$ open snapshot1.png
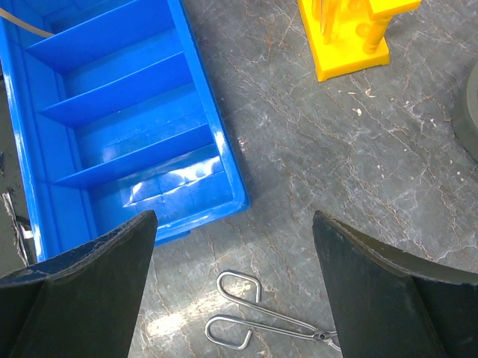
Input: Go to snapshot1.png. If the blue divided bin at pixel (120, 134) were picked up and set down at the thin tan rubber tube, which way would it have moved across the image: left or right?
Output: Left
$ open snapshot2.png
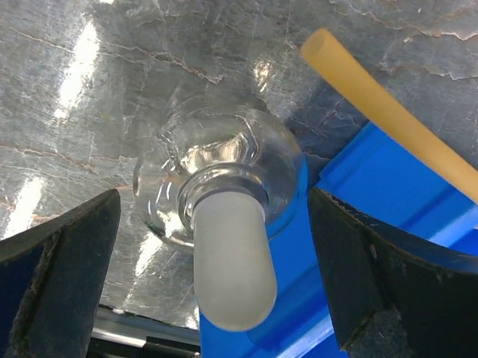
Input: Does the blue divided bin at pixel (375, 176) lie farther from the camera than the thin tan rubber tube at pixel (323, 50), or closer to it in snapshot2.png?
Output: Farther
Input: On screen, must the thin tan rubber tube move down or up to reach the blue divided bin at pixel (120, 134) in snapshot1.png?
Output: Down
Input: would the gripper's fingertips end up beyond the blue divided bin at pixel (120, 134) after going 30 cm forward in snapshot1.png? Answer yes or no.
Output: Yes
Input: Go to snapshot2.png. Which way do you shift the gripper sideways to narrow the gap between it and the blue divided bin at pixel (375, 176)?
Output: Right
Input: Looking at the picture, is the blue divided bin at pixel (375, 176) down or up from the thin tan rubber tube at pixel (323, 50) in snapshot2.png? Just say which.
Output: Down
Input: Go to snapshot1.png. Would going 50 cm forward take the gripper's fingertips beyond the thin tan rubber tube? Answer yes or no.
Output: Yes
